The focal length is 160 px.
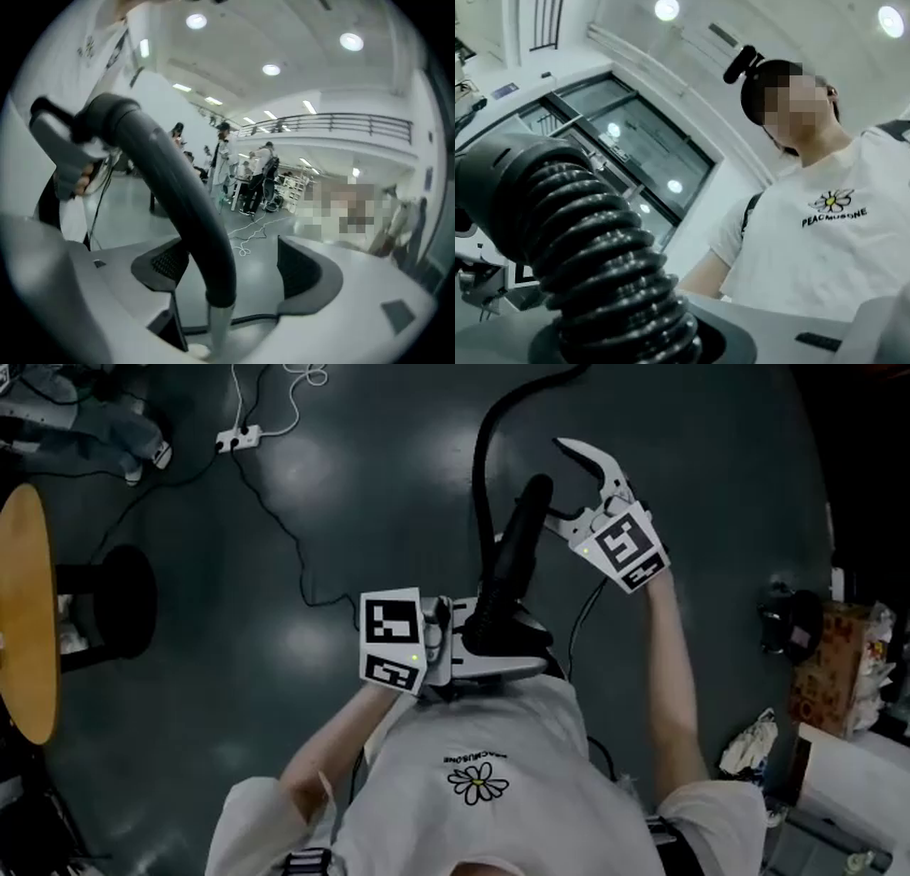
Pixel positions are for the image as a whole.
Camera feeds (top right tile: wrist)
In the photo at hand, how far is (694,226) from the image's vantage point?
2.76 meters

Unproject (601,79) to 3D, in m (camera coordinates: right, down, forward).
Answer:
(-1.920, -2.785, 3.667)

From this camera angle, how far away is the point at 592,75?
3330 mm

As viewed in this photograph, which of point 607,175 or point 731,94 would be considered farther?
point 731,94

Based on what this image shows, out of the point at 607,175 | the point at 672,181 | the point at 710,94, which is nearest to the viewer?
the point at 607,175

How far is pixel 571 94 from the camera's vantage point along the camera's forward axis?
298.1cm

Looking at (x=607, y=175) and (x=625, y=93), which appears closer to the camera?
(x=607, y=175)

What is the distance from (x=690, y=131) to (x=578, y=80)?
2896 millimetres

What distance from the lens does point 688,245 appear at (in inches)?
100.44

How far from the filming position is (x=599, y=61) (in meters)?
3.32

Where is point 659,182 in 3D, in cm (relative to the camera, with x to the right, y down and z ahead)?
(-44.4, 0.5, 325.9)

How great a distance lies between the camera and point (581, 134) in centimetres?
255.5

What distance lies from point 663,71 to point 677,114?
1109 mm

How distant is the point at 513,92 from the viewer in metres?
1.79

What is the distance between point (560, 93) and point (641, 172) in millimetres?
2565

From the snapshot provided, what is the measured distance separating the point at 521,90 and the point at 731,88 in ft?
14.92

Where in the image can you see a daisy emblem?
(832, 198)

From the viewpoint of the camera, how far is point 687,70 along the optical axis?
13.490ft
